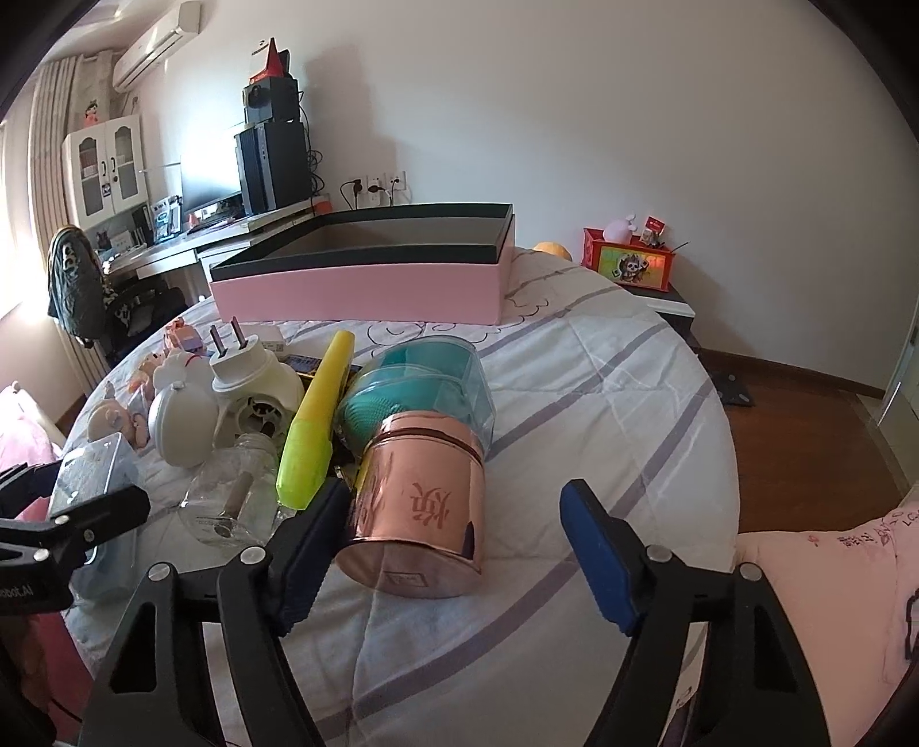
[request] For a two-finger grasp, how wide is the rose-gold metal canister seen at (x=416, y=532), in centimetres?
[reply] Just about 4.0 centimeters.
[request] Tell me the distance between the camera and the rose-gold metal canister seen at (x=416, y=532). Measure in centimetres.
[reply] Estimated at 8.8 centimeters.
